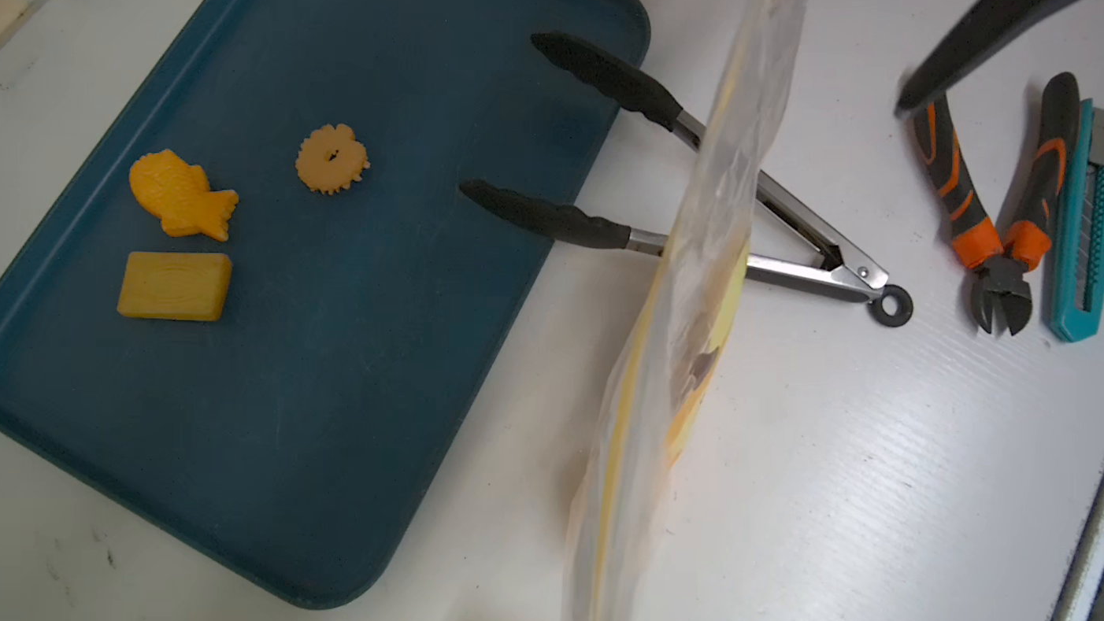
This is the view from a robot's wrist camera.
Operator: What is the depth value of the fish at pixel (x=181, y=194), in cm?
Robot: Looks like 29.9 centimetres.
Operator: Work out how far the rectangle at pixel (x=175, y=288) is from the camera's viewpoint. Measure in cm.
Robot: Somewhere near 29.1 centimetres.
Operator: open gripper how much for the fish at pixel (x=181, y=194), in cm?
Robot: The fish at pixel (x=181, y=194): about 3.8 centimetres.
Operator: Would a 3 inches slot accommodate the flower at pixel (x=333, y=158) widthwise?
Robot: yes
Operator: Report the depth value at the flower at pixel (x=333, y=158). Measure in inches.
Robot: Roughly 12.2 inches.
